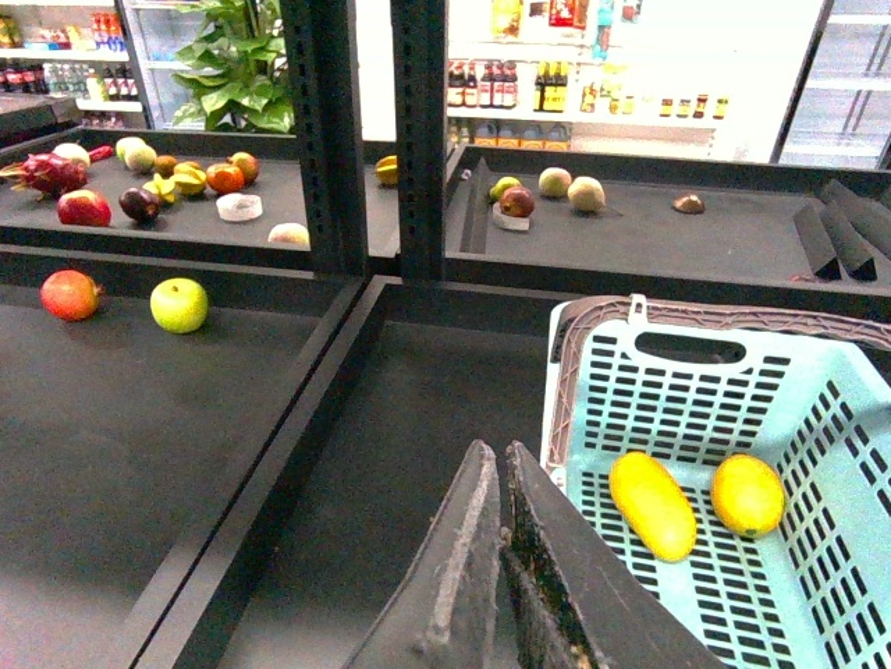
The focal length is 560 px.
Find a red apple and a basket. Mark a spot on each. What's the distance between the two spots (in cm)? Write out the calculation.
Red apple: at (71, 294), depth ≈ 86.4 cm
Basket: at (837, 417), depth ≈ 50.6 cm
Gap across the image ≈ 95.7 cm
Depth gap = 86.4 − 50.6 = 35.8 cm
Total distance = √(gap across the image² + depth gap²) = √(95.7² + 35.8²) = 102.2 cm
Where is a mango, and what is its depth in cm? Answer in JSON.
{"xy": [652, 505], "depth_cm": 53.8}
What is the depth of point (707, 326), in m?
0.352
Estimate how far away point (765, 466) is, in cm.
55.3
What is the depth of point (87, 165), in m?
1.499
